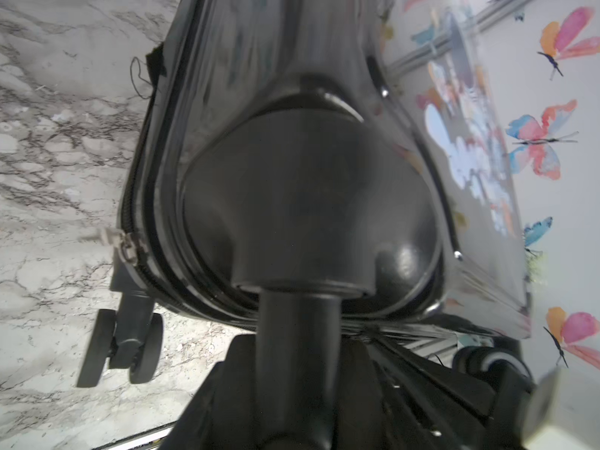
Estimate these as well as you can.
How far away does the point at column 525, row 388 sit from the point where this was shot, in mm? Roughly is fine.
176
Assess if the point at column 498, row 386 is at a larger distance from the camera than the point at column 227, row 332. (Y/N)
N.
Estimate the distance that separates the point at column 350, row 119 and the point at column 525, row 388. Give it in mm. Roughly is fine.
217
